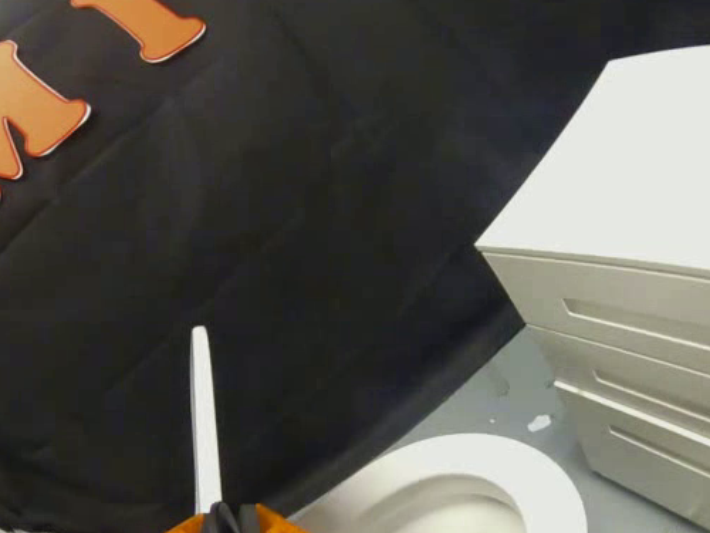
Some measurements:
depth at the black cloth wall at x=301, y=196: 1010 millimeters
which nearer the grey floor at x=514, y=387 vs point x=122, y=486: point x=122, y=486
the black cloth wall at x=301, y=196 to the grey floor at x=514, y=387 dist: 787 millimeters
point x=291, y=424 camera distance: 1091 millimeters
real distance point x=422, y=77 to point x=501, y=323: 804 millimeters
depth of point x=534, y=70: 1029 millimeters
